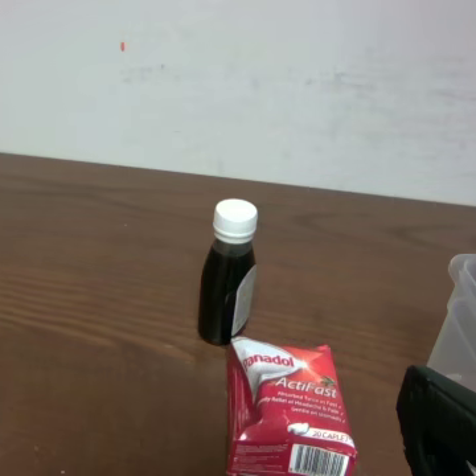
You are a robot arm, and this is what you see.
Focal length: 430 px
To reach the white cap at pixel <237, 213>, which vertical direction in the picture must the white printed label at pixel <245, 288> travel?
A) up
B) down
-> A) up
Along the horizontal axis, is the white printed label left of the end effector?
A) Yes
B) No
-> B) No
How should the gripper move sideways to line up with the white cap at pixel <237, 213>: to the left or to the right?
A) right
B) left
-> A) right
